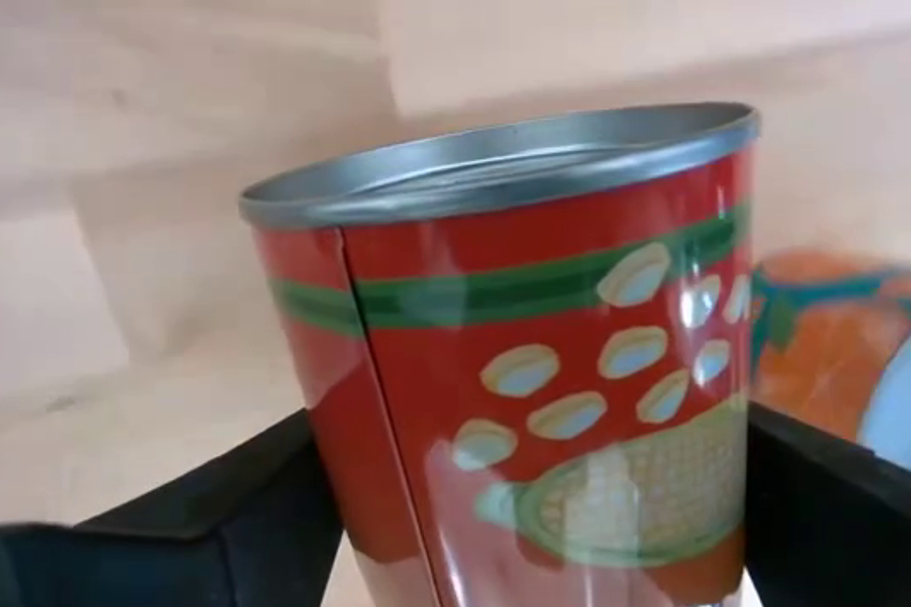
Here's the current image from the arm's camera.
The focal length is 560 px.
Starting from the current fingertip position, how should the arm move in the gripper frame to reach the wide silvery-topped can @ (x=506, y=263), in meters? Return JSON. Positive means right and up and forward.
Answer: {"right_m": -0.008, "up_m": 0.041, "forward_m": -0.044}
